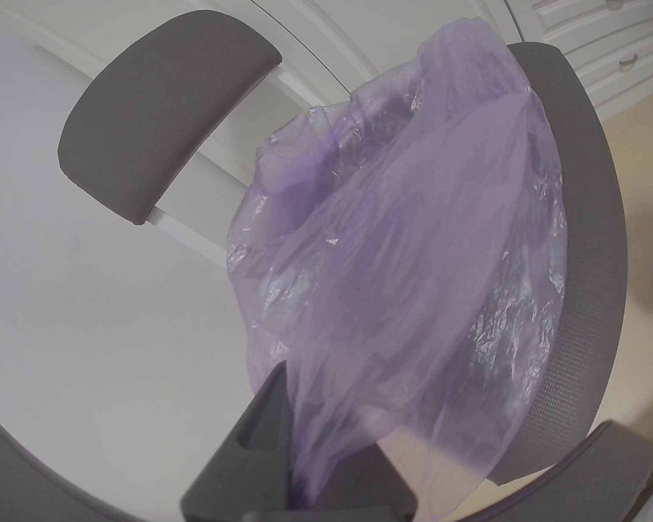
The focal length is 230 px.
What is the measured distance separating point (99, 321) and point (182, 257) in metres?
0.314

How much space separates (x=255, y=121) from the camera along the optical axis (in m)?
0.468

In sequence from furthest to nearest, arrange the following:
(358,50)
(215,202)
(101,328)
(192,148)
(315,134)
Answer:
1. (215,202)
2. (101,328)
3. (358,50)
4. (192,148)
5. (315,134)

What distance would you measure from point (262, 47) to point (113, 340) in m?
0.738

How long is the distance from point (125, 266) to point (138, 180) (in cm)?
42.5

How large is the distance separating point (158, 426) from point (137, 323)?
29.4cm

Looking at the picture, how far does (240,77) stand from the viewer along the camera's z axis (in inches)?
10.67

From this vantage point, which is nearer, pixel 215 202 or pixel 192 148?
pixel 192 148

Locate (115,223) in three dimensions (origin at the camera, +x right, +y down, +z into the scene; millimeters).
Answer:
(-608, -104, 480)

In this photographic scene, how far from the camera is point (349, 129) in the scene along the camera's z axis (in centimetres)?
20.9

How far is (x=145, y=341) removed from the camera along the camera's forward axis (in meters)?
0.473

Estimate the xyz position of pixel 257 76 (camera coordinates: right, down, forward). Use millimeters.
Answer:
(-106, -307, 294)

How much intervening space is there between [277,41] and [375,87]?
0.318m

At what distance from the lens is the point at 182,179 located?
61.1cm

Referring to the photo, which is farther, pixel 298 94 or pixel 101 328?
pixel 101 328

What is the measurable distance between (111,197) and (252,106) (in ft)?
1.243

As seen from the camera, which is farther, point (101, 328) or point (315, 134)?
point (101, 328)

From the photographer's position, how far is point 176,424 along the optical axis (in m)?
0.461

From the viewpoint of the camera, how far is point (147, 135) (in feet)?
0.702

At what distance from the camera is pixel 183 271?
61.8 centimetres

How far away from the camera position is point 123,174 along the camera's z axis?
0.207m

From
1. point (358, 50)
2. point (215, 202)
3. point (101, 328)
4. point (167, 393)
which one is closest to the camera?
point (358, 50)

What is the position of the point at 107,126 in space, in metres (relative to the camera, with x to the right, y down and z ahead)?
(-0.285, -0.177, 0.181)
